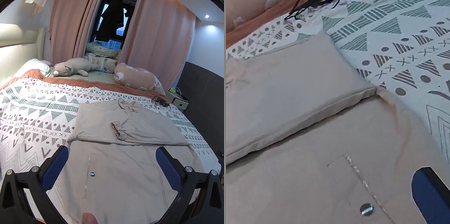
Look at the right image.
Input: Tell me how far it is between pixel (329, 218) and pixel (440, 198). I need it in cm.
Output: Measured in 3D, the distance from pixel (329, 218) to pixel (440, 198) is 23.0 centimeters.
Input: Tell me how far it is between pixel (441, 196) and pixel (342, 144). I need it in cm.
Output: Measured in 3D, the distance from pixel (441, 196) to pixel (342, 144) is 28.8 centimeters.
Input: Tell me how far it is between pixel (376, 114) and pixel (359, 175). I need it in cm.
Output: Measured in 3D, the distance from pixel (376, 114) to pixel (359, 175) is 10.8 centimeters.
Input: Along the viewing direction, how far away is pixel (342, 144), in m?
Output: Along the camera's viewing axis, pixel (342, 144) is 0.377 meters out.
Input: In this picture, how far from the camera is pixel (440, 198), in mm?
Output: Pixel (440, 198) appears at a camera distance of 92 millimeters.
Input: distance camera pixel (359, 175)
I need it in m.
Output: The estimated depth of pixel (359, 175) from the camera is 0.325 meters.
